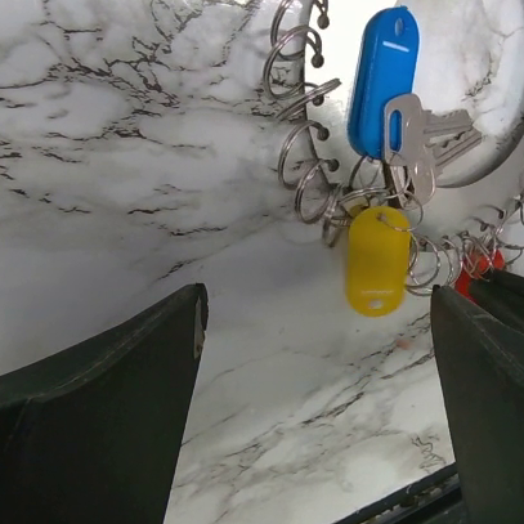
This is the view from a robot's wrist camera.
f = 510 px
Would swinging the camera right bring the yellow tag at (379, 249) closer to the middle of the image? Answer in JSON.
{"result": "yes"}
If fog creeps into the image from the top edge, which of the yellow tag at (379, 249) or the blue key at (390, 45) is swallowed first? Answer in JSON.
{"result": "the blue key"}
